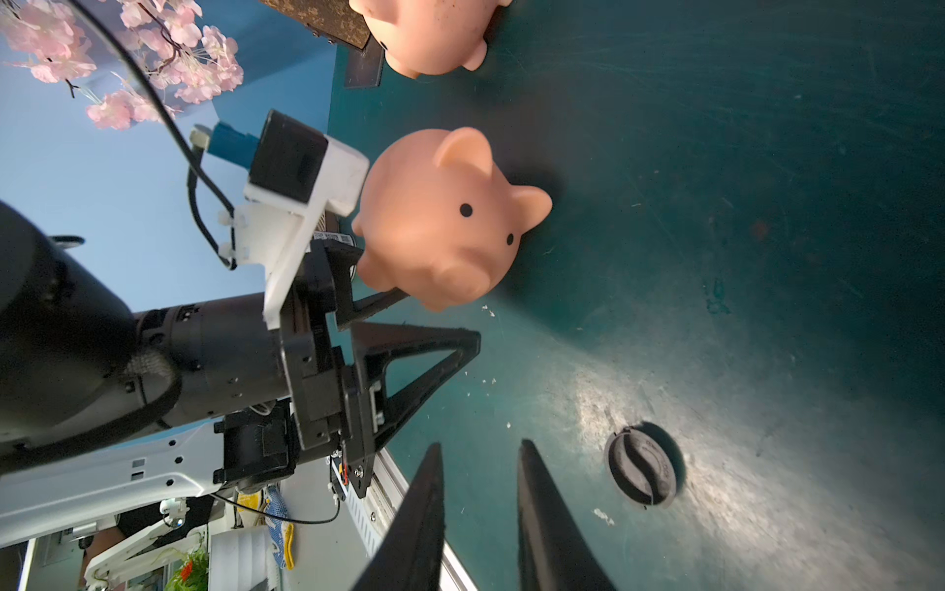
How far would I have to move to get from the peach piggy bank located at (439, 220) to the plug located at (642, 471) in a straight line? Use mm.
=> 162 mm
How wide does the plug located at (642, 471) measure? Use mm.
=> 37 mm
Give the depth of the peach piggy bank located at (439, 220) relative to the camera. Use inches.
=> 7.0 in
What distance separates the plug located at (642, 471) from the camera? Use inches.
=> 6.8 in
